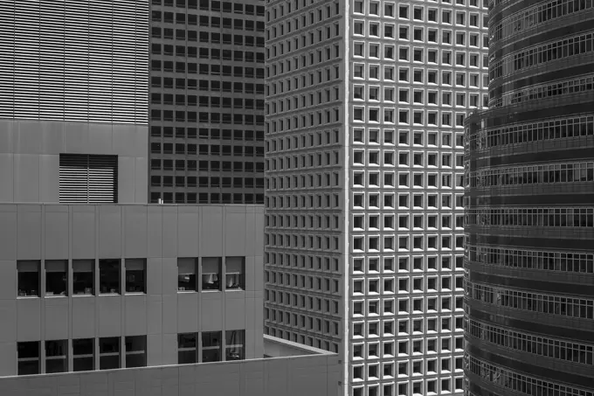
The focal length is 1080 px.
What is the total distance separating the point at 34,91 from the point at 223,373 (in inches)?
652

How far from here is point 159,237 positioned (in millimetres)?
52344

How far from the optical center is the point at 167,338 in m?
52.9

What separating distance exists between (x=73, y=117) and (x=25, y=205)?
580cm

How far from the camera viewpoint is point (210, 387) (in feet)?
173

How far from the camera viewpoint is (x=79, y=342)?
5109 cm

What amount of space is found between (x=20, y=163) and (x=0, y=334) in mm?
8365

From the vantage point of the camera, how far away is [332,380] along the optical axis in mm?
56312

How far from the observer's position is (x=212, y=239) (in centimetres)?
5366

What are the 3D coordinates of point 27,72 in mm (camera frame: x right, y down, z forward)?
(-13081, -6106, 52344)

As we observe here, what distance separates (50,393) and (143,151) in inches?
510

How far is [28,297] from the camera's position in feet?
165

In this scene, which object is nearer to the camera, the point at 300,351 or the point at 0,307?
the point at 0,307

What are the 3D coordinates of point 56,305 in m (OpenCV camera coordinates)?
(-11.29, 5.04, 50.59)

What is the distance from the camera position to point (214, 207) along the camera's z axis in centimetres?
5384

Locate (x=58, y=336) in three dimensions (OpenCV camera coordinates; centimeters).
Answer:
(-1117, 652, 5059)

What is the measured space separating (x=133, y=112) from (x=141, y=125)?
79 centimetres

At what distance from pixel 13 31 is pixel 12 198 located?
26.5 feet

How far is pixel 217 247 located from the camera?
53781 millimetres
